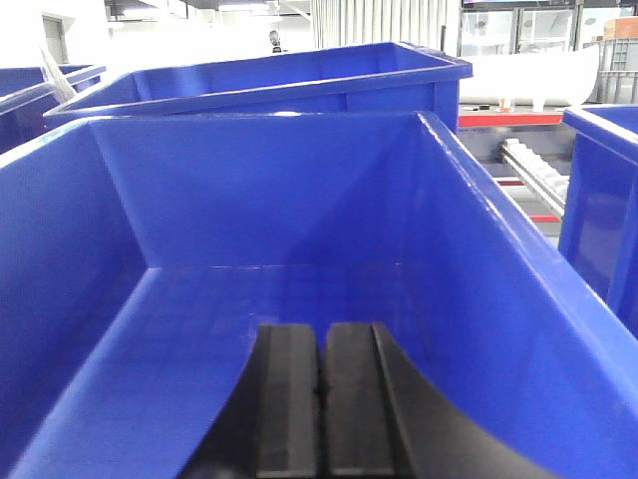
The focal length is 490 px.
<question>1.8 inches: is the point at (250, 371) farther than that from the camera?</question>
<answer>Yes</answer>
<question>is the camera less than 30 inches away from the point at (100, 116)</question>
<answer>Yes</answer>
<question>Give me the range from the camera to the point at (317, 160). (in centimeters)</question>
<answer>51.9</answer>
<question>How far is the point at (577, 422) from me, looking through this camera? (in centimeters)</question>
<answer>17.9</answer>
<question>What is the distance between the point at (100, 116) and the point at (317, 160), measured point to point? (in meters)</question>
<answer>0.230</answer>
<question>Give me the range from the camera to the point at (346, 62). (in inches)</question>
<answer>37.0</answer>
